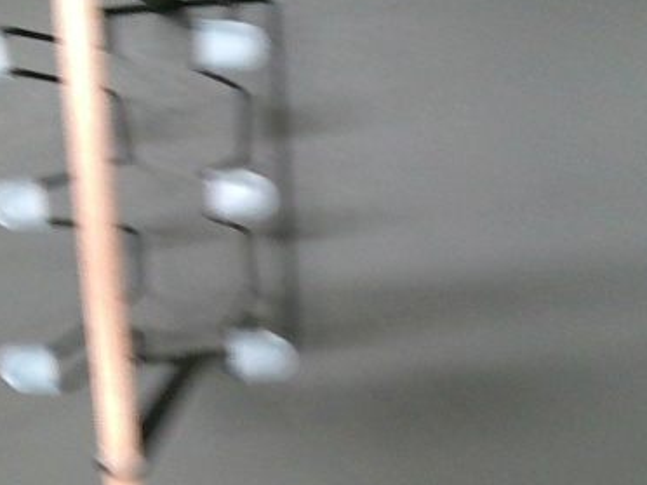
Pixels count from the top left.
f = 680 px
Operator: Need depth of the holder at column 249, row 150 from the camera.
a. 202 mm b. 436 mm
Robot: b.
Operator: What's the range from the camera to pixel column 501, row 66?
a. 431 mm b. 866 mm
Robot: a.
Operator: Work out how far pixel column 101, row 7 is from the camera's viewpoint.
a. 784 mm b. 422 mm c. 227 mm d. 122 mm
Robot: b.
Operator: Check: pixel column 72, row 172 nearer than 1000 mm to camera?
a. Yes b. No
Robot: a.
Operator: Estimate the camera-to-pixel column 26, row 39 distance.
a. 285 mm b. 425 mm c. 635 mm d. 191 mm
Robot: b.
